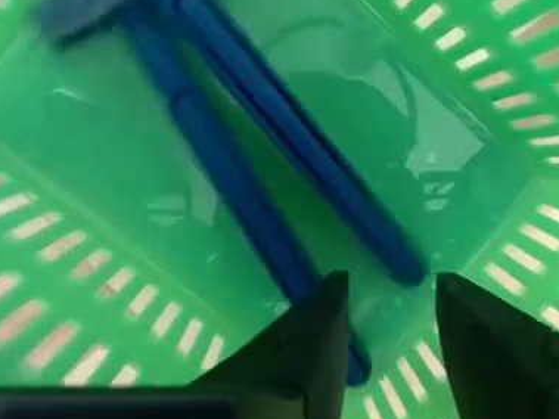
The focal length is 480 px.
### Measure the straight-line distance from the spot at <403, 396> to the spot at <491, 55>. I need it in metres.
0.090 m

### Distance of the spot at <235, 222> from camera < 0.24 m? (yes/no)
Yes

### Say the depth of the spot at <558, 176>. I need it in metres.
0.114 m

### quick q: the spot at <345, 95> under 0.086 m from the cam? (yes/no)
No

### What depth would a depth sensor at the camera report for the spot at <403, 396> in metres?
0.126 m

